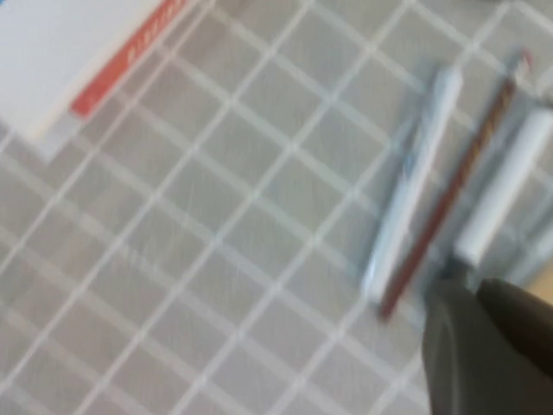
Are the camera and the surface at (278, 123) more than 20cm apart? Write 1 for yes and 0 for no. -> 1
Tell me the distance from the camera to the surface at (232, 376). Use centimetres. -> approximately 33.1cm
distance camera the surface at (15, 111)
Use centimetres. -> approximately 30.6cm
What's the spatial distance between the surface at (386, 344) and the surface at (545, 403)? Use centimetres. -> approximately 26.3cm
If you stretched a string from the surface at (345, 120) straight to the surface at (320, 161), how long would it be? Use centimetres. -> approximately 3.0cm
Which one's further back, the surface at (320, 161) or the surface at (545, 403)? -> the surface at (320, 161)
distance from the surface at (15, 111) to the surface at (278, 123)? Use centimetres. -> approximately 15.5cm
